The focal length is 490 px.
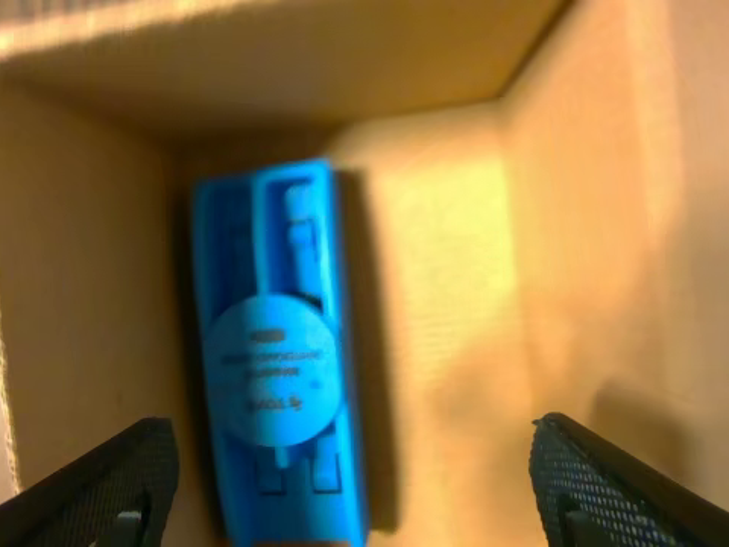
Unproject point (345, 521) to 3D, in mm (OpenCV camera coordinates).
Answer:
(-7, 93, 185)

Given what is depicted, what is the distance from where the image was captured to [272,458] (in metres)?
0.182

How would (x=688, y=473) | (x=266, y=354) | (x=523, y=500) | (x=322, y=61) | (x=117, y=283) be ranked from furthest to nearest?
1. (x=523, y=500)
2. (x=266, y=354)
3. (x=117, y=283)
4. (x=322, y=61)
5. (x=688, y=473)

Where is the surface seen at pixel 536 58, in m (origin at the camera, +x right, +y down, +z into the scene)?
(0.051, -0.063, 0.145)

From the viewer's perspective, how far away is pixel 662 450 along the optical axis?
0.110 meters

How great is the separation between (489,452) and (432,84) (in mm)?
142

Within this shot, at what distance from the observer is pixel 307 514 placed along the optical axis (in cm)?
18.6

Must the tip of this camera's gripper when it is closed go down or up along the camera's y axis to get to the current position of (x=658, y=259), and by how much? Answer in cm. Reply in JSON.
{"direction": "up", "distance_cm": 3.7}

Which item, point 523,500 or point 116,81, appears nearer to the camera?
point 116,81

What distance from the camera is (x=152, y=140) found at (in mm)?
176

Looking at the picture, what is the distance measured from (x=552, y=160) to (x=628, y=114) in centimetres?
4.3

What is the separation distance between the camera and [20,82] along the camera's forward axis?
11.3cm

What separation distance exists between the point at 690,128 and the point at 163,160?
0.201 meters

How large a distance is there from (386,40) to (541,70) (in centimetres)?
5.2

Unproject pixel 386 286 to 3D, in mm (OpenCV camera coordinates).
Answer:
(9, 5, 198)

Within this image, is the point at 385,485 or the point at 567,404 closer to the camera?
the point at 567,404

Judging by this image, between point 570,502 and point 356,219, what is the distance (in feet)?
0.450

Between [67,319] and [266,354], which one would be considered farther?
[266,354]

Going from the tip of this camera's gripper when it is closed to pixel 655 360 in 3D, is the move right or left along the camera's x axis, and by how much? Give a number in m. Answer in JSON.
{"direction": "right", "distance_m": 0.066}

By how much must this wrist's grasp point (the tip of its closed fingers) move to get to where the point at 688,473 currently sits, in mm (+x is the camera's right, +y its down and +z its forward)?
(70, 7, 7)

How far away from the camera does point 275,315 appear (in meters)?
0.175

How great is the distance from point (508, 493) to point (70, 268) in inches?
7.03

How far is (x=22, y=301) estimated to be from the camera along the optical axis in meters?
0.114

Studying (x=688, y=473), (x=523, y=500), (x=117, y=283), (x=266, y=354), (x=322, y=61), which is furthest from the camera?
(x=523, y=500)

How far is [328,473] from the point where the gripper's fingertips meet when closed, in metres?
0.097

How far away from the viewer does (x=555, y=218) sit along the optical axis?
15.1cm

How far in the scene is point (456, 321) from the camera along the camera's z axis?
197 mm
